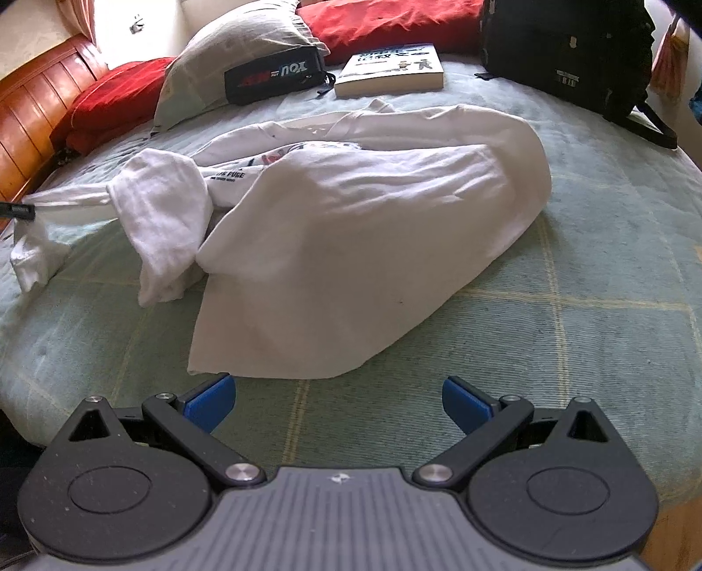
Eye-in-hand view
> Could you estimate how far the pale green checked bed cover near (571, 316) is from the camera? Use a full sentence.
Seen from the camera, the pale green checked bed cover near (571, 316) lies at a depth of 18 cm.
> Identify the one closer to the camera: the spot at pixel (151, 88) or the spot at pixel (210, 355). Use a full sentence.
Between the spot at pixel (210, 355) and the spot at pixel (151, 88), the nearer to the camera turns out to be the spot at pixel (210, 355).
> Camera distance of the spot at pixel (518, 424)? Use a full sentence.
The camera depth at the spot at pixel (518, 424) is 7 cm.
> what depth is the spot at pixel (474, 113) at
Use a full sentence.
The spot at pixel (474, 113) is at a depth of 26 cm.
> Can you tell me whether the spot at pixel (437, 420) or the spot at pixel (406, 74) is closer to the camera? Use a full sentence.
In the comparison between the spot at pixel (437, 420) and the spot at pixel (406, 74), the closer to the camera is the spot at pixel (437, 420).
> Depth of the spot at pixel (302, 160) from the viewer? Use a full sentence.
The distance from the camera to the spot at pixel (302, 160) is 15 cm.
